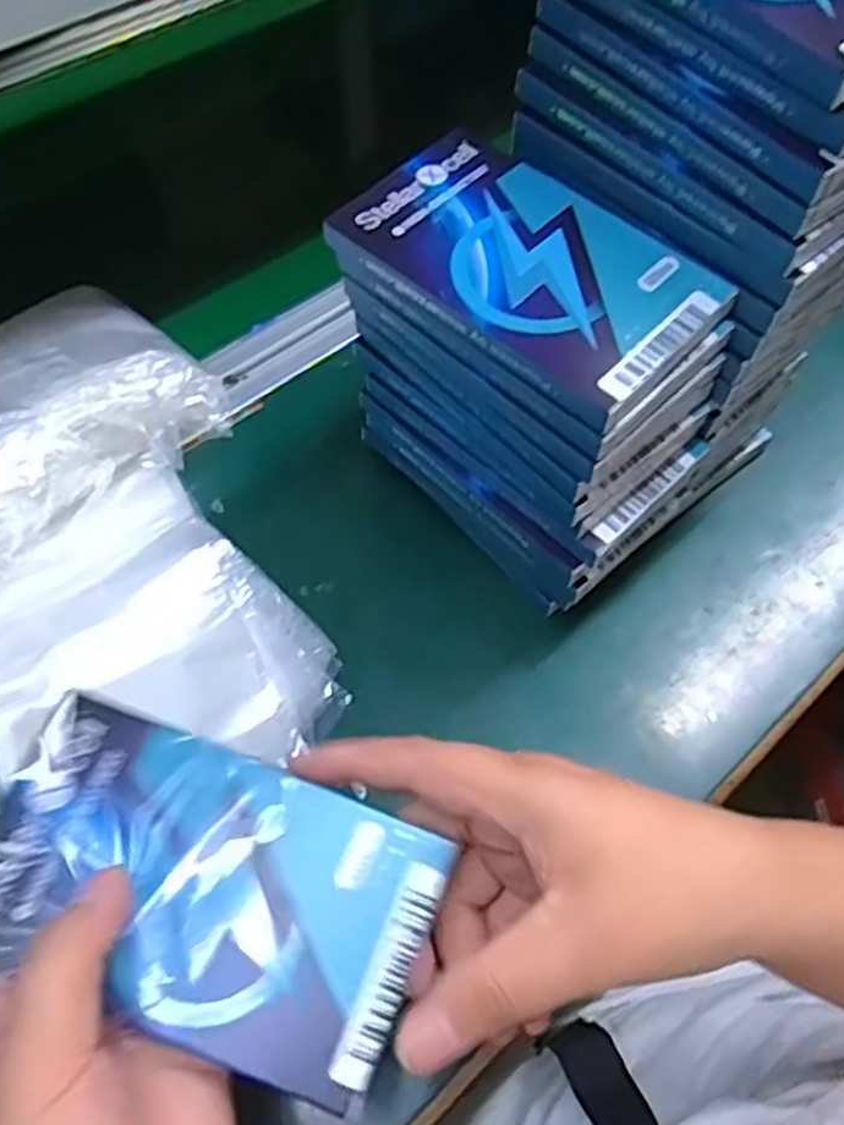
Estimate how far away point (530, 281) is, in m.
0.304
